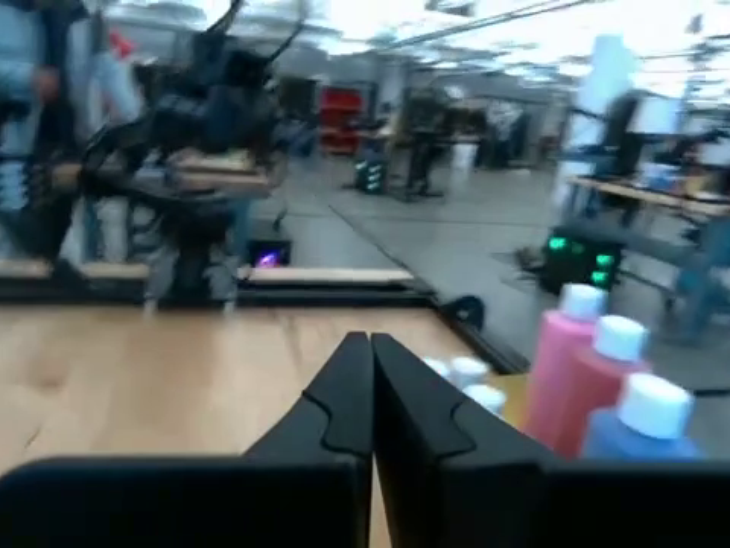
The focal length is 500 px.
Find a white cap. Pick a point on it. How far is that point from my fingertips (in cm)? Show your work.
Where the fingertips would meet: pixel (374, 354), depth ≈ 10.9 cm
White cap: pixel (654, 401), depth ≈ 24.3 cm
Ahead = object depth - fingertip depth = 24.3 - 10.9 = 13.4 cm
Right of the fingertips ≈ 15.2 cm
Down from the fingertips ≈ 4.6 cm
Straight-line distance = √(ahead² + right² + down²) = √(13.4² + 15.2² + 4.6²) = 20.8 cm
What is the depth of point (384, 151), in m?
5.731
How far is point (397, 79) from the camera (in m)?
5.468
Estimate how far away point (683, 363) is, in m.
2.660
